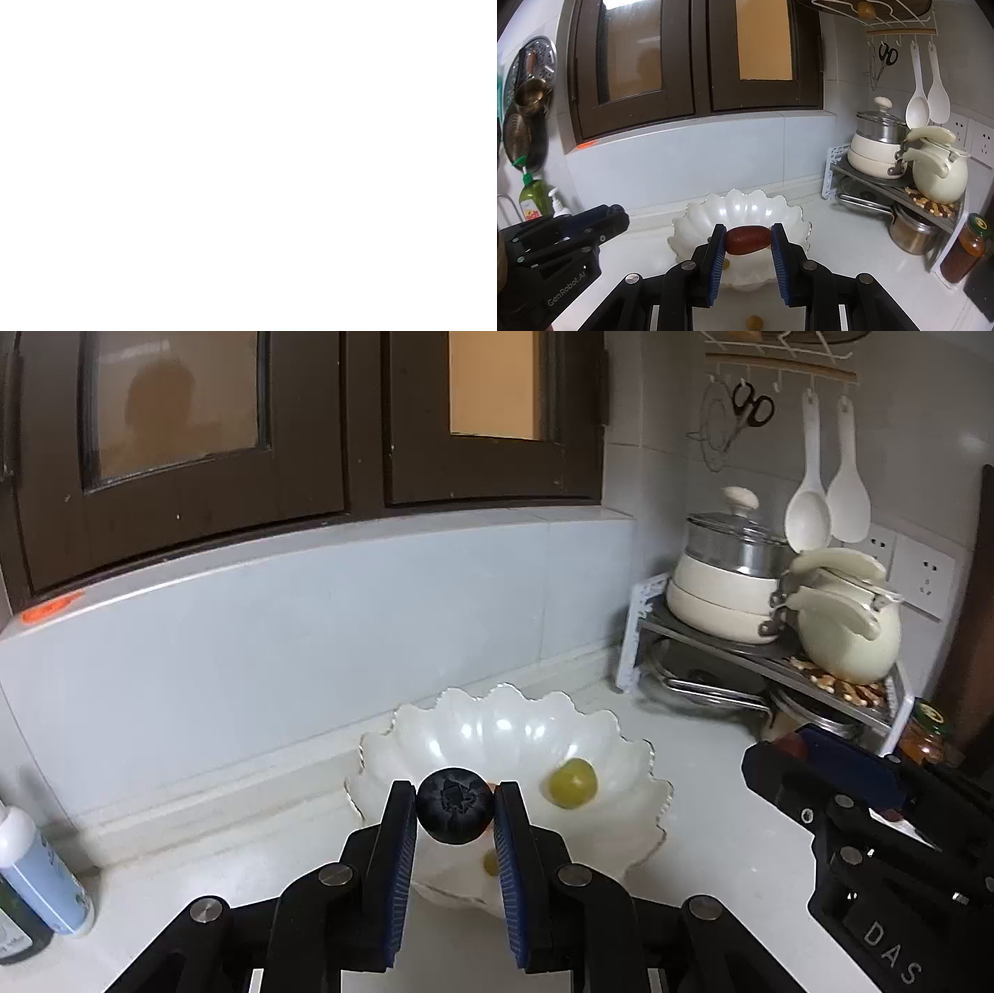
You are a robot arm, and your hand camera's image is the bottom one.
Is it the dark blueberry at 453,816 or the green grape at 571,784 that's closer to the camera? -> The dark blueberry
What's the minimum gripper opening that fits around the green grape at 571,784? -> 5.2 cm
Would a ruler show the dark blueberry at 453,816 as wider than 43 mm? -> Nope
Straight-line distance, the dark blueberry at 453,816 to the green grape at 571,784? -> 29.8 cm
